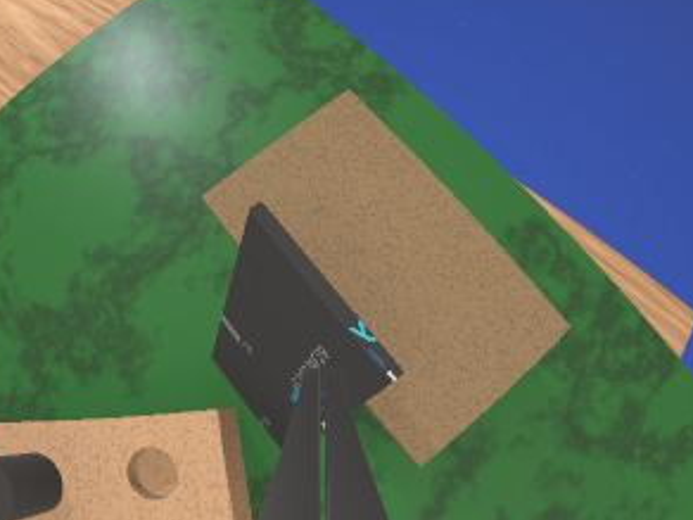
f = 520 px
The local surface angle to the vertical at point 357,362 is 24°.
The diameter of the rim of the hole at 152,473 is 25 millimetres.
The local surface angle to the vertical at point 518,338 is 90°.
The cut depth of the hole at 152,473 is 11 millimetres.
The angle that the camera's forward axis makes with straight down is 15°.
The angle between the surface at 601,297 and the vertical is 90°.
